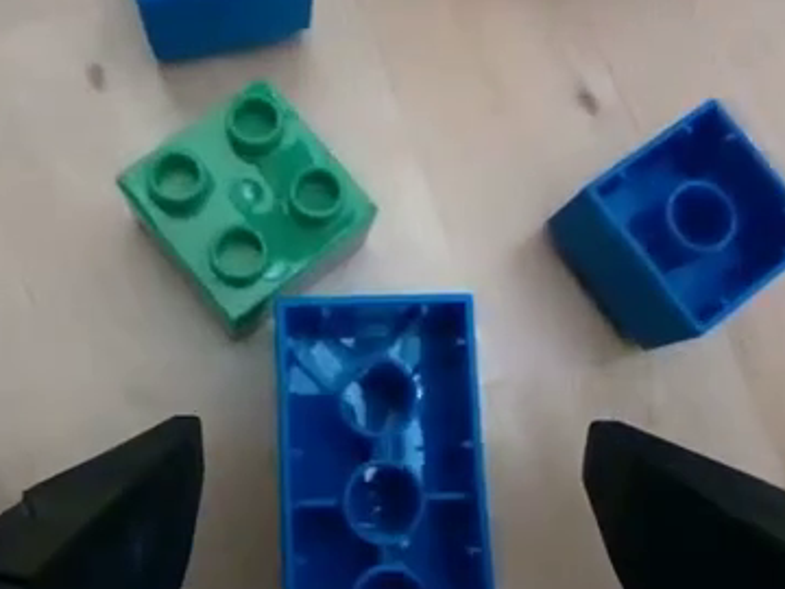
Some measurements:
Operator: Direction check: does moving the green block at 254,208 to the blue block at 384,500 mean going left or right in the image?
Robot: right
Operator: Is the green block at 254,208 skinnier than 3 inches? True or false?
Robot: true
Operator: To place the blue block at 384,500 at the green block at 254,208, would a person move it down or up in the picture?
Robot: up
